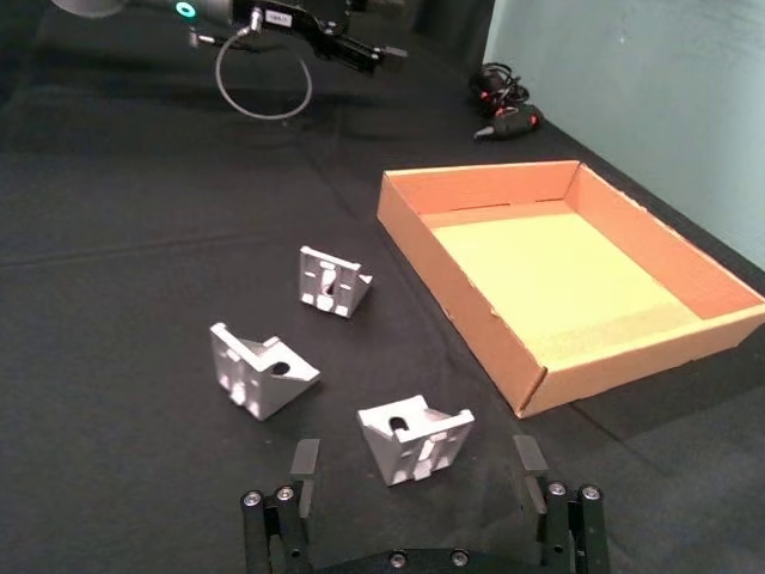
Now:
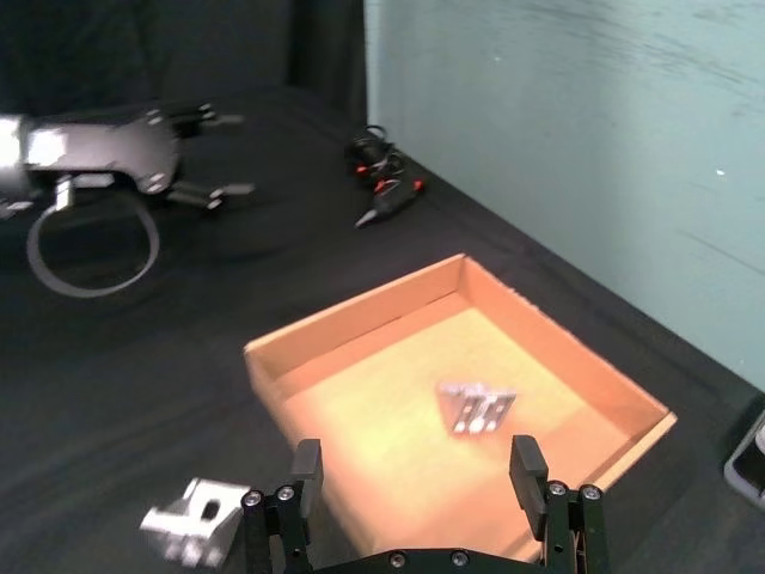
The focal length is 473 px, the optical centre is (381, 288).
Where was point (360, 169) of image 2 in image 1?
[483, 94]
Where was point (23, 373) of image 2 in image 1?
[189, 168]
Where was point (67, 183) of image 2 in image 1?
[257, 14]
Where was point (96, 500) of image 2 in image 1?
[246, 256]
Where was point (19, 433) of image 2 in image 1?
[187, 203]
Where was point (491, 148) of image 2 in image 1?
[594, 130]
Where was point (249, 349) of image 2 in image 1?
[387, 174]
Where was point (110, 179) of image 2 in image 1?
[290, 22]
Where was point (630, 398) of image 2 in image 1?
[727, 292]
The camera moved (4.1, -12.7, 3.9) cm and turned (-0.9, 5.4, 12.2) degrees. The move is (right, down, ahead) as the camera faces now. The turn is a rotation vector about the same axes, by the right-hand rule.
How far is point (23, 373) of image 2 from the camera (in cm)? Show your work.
Same point in image 1: (189, 168)
Lens distortion: small
Corrected for the turn = (189, 168) rotated by (0.9, -5.4, -12.2) degrees = (111, 205)
Shift in y = 205 - 373 = -168 px
Pixels from centre = 205 - 288 = -83 px
Depth = (focal length * move down - pixels from centre * move ahead) / shift = (473 * (-12.7) - (-83) * 3.9) / (-168) = (-6007.1 - (-323.7)) / (-168) = -5683.4 / (-168) = 33.8 cm
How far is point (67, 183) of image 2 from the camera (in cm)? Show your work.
Same point in image 1: (257, 14)
Lens distortion: small
Corrected for the turn = (257, 14) rotated by (0.9, -5.4, -12.2) degrees = (148, 33)
Shift in y = 33 - 183 = -150 px
Pixels from centre = 33 - 288 = -255 px
Depth = (focal length * move down - pixels from centre * move ahead) / shift = (473 * (-12.7) - (-255) * 3.9) / (-150) = (-6007.1 - (-994.5)) / (-150) = -5012.6 / (-150) = 33.4 cm
